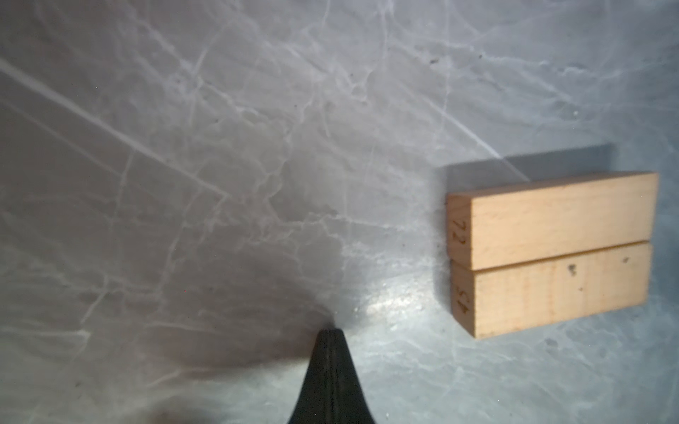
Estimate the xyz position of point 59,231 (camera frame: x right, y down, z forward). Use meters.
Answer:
(-0.091, 0.008, 0.080)

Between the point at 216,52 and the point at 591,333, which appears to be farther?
the point at 591,333

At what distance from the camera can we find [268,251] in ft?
0.293

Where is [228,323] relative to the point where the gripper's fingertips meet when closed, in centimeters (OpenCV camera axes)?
(-3.8, -0.9, -0.2)

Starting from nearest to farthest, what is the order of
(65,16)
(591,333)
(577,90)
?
(65,16) → (577,90) → (591,333)

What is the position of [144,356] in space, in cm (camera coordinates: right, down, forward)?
(-7.0, 5.3, 9.0)

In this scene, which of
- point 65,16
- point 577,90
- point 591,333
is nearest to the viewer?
point 65,16

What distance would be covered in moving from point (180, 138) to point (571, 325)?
0.600ft

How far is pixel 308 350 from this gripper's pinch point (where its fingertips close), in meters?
0.010

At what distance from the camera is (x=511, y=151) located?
9.5cm

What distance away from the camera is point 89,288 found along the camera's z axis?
0.084 metres

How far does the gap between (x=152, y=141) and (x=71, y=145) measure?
0.96 inches

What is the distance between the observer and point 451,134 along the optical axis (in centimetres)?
9.1

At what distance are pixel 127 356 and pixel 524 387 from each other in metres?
0.174

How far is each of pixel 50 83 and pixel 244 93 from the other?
0.191 ft

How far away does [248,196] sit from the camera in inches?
3.36

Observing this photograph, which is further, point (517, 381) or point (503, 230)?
point (517, 381)

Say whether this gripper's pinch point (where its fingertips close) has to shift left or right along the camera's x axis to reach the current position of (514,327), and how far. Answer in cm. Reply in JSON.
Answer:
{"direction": "right", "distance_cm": 7.1}

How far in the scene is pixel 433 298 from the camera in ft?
0.331

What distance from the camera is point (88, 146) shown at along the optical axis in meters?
0.077

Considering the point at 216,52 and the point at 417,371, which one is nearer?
the point at 216,52

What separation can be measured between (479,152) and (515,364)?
95 millimetres

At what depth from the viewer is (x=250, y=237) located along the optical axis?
8.8cm

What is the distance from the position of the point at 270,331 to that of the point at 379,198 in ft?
0.214

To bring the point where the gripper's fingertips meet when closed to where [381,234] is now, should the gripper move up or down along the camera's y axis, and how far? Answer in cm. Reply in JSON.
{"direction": "up", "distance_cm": 4.1}

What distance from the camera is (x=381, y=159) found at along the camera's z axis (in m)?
0.089

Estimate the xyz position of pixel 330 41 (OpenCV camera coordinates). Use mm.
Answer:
(0, -53, 81)
